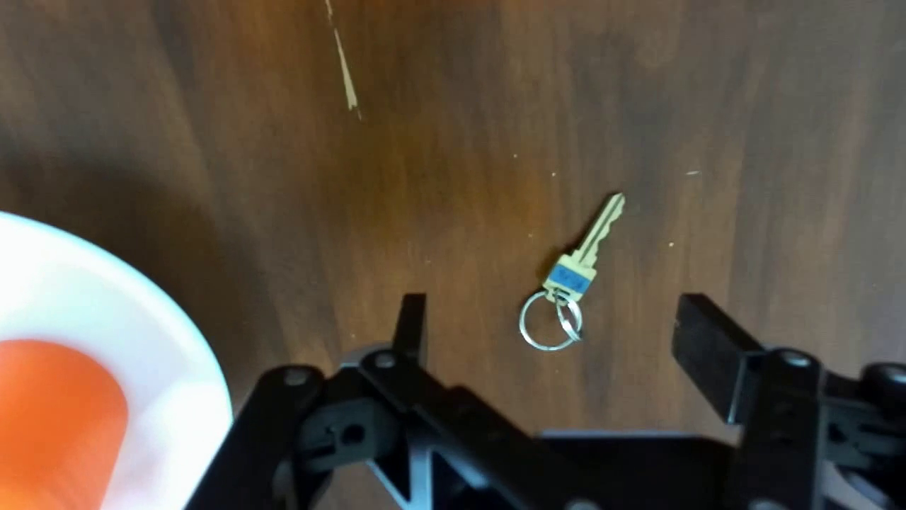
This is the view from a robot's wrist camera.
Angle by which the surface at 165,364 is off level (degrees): 39°
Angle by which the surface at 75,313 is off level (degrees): 9°
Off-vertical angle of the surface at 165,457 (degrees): 63°
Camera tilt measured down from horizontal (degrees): 65°
